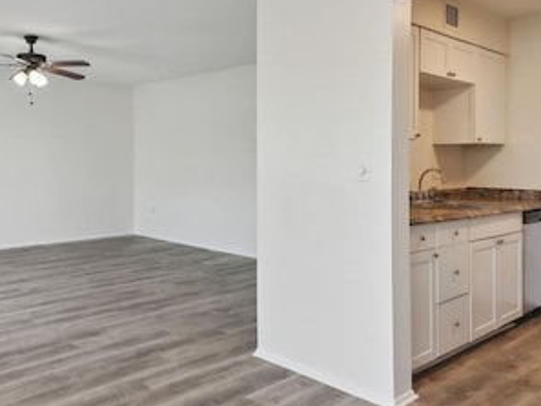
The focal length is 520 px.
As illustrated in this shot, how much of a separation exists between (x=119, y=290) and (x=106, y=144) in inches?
148

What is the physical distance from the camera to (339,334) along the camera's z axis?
315 cm

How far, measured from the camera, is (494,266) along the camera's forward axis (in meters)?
4.10

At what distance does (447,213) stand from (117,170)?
5.93m

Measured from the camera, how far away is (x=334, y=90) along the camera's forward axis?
304 centimetres

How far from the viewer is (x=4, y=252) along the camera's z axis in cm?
665

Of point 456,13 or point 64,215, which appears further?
point 64,215

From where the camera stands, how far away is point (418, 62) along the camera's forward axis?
12.5ft

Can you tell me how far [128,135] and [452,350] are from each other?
6221 mm

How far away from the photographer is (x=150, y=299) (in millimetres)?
4742

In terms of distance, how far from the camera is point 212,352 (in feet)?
11.7

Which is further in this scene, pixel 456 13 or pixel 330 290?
pixel 456 13

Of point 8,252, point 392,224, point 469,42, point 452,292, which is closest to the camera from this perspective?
point 392,224

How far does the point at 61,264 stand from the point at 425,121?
4.27 metres

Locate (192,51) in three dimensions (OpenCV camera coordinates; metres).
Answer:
(-0.92, -1.75, 5.85)

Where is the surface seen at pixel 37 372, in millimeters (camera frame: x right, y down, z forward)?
(-1423, 1032, 3049)

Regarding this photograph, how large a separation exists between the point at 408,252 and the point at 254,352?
1.22m

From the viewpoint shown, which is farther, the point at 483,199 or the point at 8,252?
the point at 8,252

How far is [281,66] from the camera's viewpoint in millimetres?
3260

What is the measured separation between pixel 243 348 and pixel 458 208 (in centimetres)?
181

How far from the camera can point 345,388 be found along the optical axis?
313cm

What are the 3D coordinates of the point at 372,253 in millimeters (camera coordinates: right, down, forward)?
(512, 260, 2970)

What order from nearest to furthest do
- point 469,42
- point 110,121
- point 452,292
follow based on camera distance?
point 452,292
point 469,42
point 110,121
